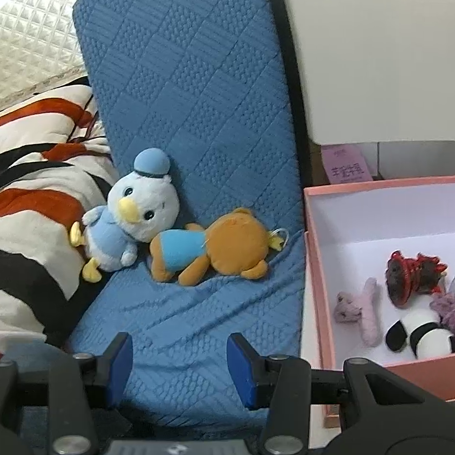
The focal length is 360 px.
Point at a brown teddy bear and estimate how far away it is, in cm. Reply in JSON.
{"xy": [236, 245], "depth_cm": 59.9}
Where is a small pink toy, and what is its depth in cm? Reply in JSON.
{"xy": [352, 308], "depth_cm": 45.2}
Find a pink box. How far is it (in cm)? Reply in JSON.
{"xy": [445, 216], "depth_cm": 52.1}
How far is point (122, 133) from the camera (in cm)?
67.4
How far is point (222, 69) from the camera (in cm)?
54.8
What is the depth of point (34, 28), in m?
0.93
